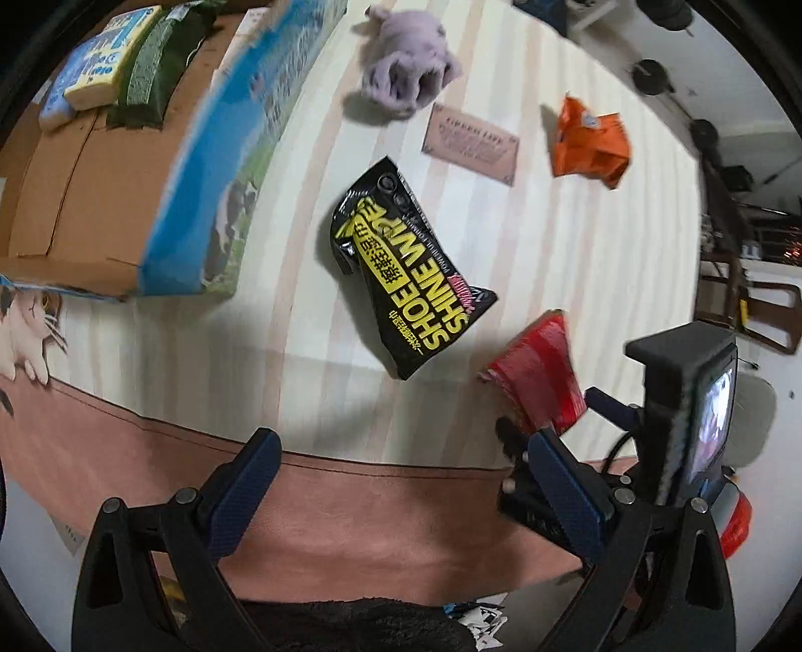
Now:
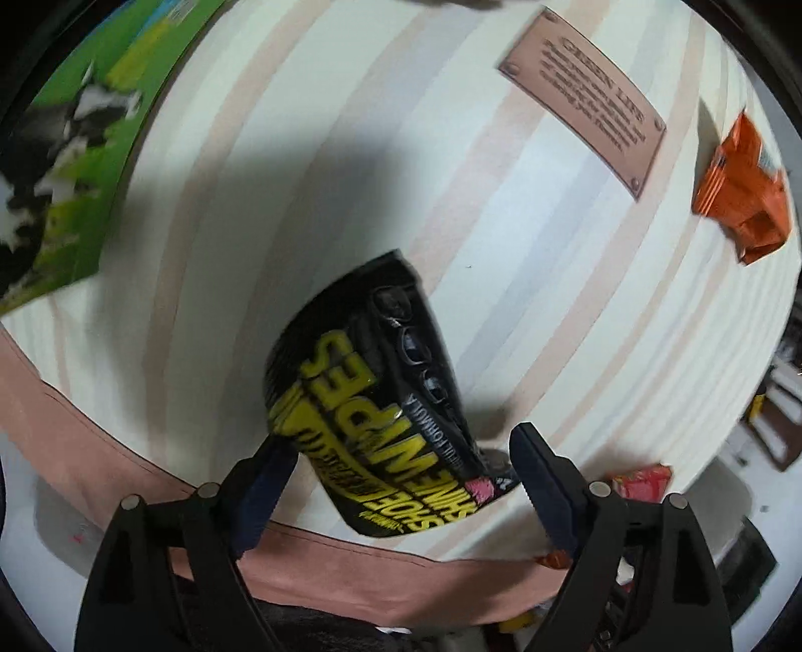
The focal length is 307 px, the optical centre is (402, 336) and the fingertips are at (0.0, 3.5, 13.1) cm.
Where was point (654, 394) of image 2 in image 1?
[585, 288]
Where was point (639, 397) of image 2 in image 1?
[572, 291]
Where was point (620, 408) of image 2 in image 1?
[562, 301]
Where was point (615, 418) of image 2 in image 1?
[562, 309]
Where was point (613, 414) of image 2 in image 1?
[558, 306]
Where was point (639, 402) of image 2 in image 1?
[575, 296]
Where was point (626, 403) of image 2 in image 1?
[564, 297]
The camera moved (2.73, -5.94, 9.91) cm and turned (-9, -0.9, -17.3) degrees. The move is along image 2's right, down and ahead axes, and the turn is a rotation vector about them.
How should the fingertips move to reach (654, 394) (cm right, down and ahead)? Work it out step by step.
In image 1: (585, 288)
Lens distortion: too large to triangulate
Depth by eye ≈ 13.8 cm
Right of the camera ≈ 15.5 cm
Down from the camera ≈ 3.5 cm
From the fingertips = (right, down, depth) − fingertips = (15.5, 3.5, 13.8) − (0.0, 3.5, 13.1) = (15.5, 0.0, 0.7) cm
Is that point where the fingertips would close? no
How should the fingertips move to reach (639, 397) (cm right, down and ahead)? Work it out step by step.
In image 1: (572, 291)
Lens distortion: too large to triangulate
Depth by eye ≈ 13.6 cm
Right of the camera ≈ 13.8 cm
Down from the camera ≈ 3.5 cm
From the fingertips = (right, down, depth) − fingertips = (13.8, 3.5, 13.6) − (0.0, 3.5, 13.1) = (13.8, 0.0, 0.5) cm
Is that point where the fingertips would close? no
